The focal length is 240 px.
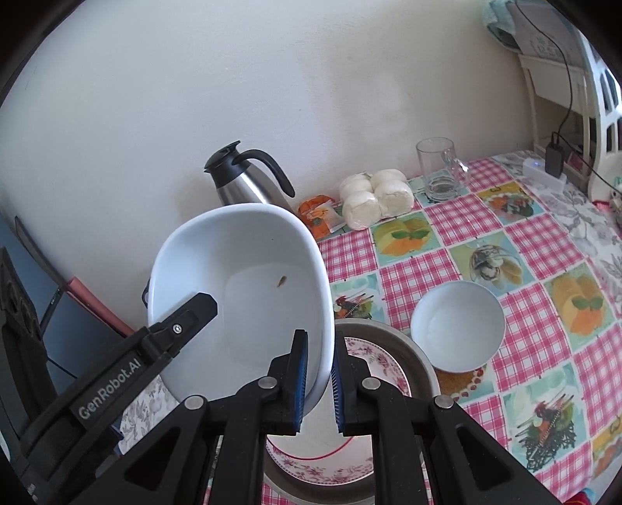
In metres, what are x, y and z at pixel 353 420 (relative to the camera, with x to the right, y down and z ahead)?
(0.012, 0.044, 0.062)

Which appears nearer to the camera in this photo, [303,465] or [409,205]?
[303,465]

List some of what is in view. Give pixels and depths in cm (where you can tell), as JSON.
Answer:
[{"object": "steel thermos jug", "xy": [249, 179], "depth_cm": 44.5}, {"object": "glass mug", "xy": [439, 171]}, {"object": "small white bowl", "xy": [457, 326], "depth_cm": 25.2}, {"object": "large white squarish bowl", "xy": [241, 288], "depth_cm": 16.4}, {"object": "floral-rimmed plate", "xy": [385, 373]}, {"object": "grey metal pan", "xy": [420, 357], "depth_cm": 22.4}]

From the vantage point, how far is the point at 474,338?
0.756ft

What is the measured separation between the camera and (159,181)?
575 mm

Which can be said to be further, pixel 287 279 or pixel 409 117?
pixel 409 117

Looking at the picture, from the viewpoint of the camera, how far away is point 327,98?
43.4 centimetres

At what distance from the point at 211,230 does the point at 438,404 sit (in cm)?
13.7

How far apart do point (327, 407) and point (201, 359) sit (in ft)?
0.611

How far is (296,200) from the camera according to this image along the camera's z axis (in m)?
0.635

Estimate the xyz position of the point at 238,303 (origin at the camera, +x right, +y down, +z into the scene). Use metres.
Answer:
(-0.055, 0.021, 0.165)

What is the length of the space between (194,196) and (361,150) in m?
0.487

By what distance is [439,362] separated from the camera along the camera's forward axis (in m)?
0.229

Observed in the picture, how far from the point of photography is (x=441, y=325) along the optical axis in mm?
263

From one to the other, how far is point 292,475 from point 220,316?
0.188 metres

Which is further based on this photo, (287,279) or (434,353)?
(434,353)

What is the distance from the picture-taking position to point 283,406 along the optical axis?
69 millimetres

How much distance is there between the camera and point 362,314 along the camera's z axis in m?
0.360
